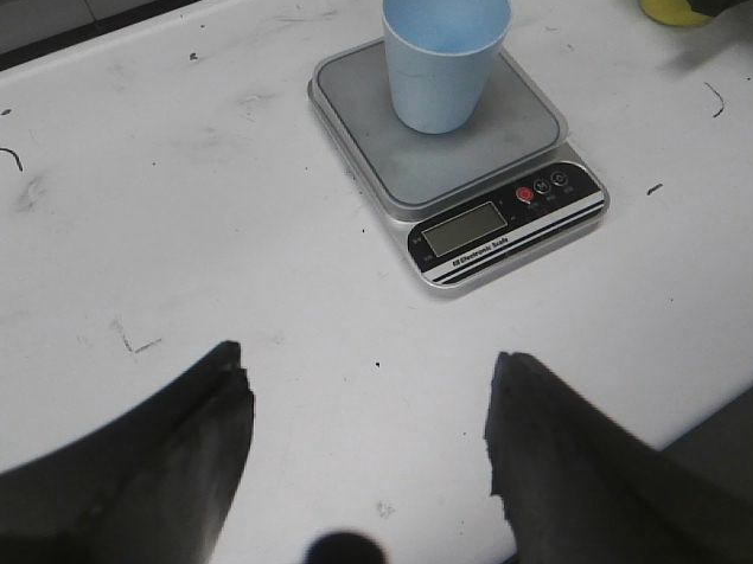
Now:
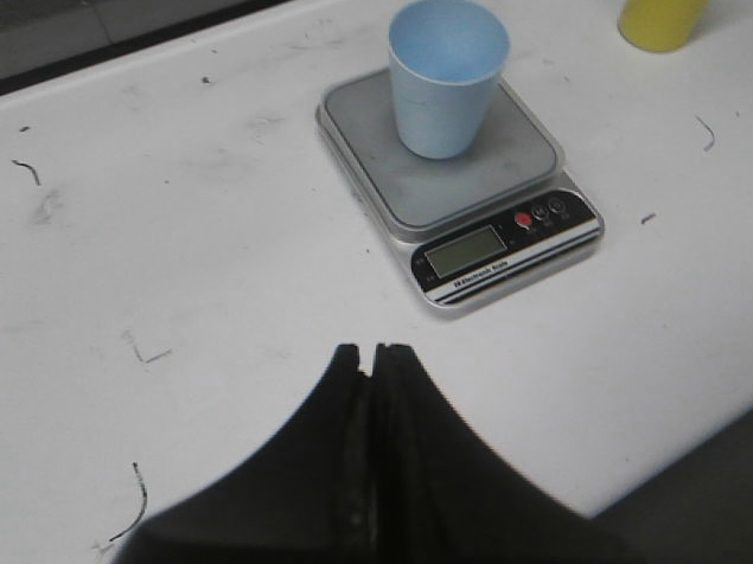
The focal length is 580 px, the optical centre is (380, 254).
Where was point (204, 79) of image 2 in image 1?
[192, 56]
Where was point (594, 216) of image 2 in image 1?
[599, 188]
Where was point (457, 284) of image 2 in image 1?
[455, 263]
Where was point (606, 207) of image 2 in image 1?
[611, 179]
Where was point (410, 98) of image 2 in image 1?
[404, 69]
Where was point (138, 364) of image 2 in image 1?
[127, 354]
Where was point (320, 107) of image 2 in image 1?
[312, 81]
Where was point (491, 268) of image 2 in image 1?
[491, 245]
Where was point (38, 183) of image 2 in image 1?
[21, 168]
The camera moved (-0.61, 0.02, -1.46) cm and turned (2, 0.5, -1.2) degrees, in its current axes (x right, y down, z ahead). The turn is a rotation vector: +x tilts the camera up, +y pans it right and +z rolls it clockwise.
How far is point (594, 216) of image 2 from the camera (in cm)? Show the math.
Same point in image 1: (599, 188)
Lens distortion: small
Without the rotation = (599, 188) rotated by (-2, -0.5, 1.2) degrees = (594, 213)
Shift in y = 213 − 216 = -3 px, too small to triangulate
Depth by eye ≈ 41.6 cm
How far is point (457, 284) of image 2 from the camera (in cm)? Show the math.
Same point in image 1: (455, 263)
Lens distortion: small
Without the rotation = (455, 263) rotated by (-2, -0.5, 1.2) degrees = (450, 285)
Shift in x = 450 − 457 = -7 px, too small to triangulate
Depth by eye ≈ 38.5 cm
